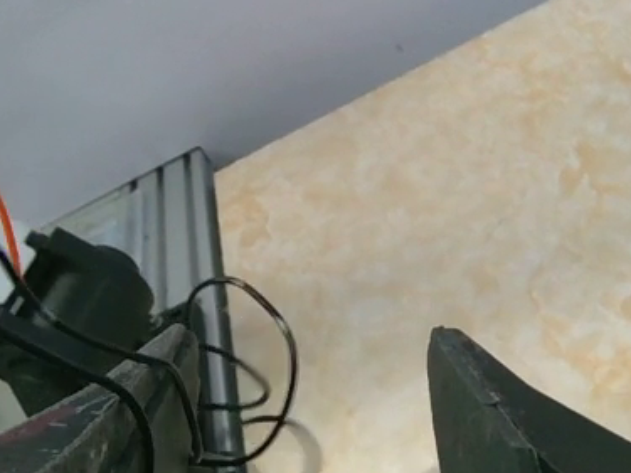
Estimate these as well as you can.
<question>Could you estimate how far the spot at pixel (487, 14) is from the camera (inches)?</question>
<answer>26.2 in</answer>
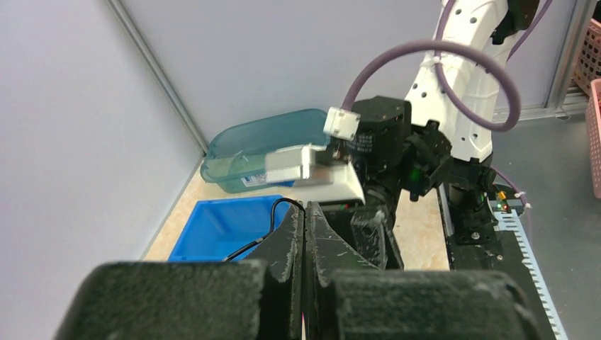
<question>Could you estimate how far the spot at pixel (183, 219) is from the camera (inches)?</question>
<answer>32.9 in</answer>
